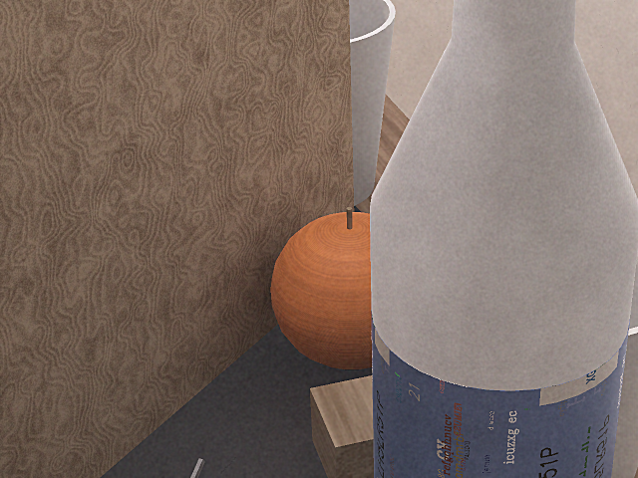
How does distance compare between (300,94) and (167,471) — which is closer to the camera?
(167,471)

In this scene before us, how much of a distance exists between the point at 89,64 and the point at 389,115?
369 mm

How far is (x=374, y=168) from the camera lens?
725 millimetres

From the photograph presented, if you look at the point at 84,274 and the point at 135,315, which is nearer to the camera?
the point at 84,274

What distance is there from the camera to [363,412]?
0.534m

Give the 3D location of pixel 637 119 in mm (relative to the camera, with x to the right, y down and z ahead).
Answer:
(253, -95, 1035)

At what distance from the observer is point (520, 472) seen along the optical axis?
373 mm

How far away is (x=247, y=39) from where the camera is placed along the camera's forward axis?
0.545 m

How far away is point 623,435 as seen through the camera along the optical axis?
0.493 m

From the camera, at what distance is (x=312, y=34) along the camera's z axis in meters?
0.585

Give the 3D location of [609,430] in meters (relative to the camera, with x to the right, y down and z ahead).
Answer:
(0.086, 0.057, 0.387)

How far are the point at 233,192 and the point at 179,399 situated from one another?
0.096m

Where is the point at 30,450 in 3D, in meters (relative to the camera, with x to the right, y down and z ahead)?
(-0.112, 0.082, 0.506)

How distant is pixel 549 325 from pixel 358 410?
20.0 cm

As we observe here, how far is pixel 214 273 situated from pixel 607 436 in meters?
0.235

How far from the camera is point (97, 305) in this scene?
20.23 inches

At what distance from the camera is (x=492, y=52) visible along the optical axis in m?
0.327

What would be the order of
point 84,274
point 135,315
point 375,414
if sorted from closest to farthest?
point 375,414 → point 84,274 → point 135,315

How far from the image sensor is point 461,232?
0.338m

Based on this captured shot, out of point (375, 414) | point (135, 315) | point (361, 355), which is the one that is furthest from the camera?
point (361, 355)

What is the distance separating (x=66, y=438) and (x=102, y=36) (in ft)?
0.536

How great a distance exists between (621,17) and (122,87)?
631mm
